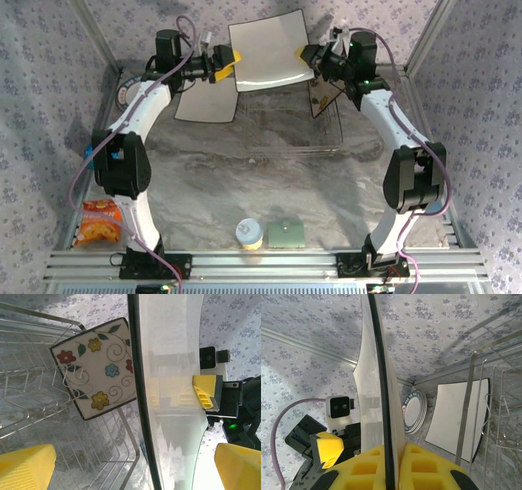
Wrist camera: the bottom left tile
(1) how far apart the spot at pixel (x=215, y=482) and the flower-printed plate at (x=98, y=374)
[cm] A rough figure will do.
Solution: They're about 76 cm apart.
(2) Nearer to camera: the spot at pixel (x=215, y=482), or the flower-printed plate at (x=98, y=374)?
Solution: Closer: the flower-printed plate at (x=98, y=374)
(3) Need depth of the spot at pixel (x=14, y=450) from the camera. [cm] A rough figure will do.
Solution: Its depth is about 29 cm.
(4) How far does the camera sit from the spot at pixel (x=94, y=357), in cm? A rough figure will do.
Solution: I'd say 42 cm.
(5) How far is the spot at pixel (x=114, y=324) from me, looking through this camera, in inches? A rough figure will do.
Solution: Close to 16 in.
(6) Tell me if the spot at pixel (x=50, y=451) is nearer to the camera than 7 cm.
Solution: No
